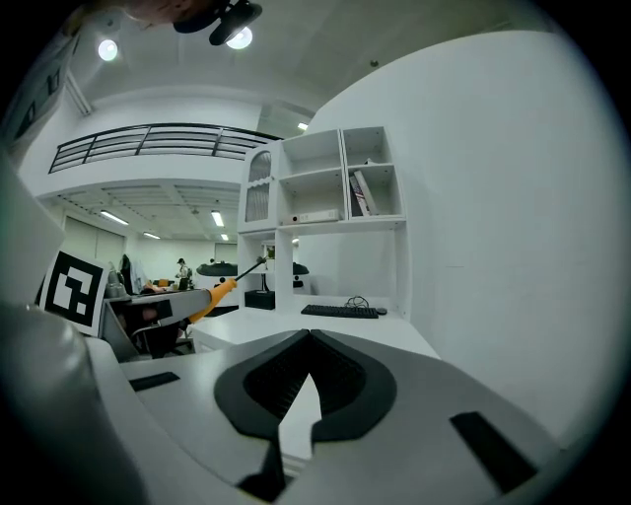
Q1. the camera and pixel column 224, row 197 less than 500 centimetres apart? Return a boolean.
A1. True

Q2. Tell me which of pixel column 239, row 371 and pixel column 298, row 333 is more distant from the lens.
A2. Pixel column 298, row 333

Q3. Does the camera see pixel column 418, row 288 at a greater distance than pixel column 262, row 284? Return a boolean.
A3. False

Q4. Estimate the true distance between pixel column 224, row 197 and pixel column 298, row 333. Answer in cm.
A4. 341.8 centimetres

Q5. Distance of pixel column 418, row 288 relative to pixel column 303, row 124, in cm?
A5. 479.1 centimetres

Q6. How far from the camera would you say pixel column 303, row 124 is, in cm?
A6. 339.8 centimetres

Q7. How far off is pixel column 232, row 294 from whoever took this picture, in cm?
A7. 124.8 centimetres

